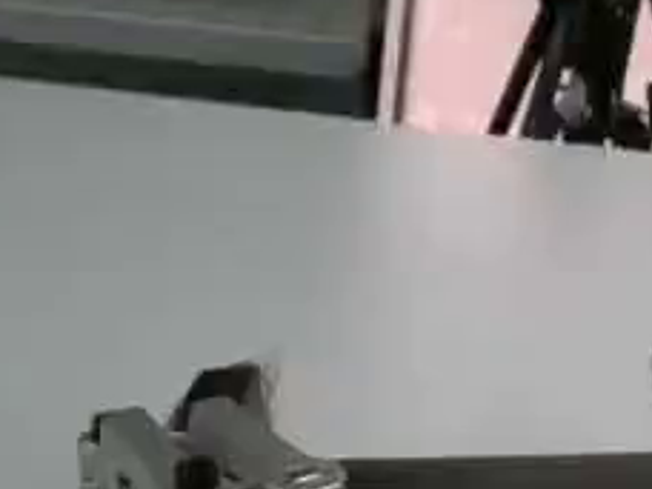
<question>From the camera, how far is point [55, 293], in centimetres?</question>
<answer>34.9 cm</answer>
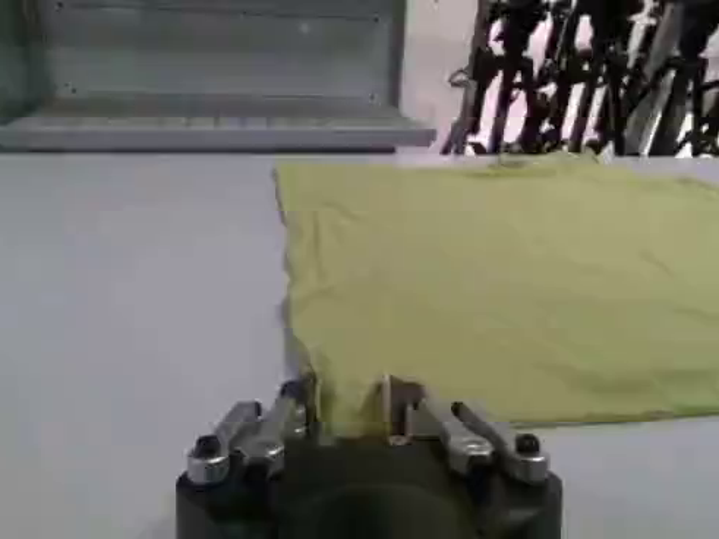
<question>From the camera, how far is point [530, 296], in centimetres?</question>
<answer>32.7 cm</answer>
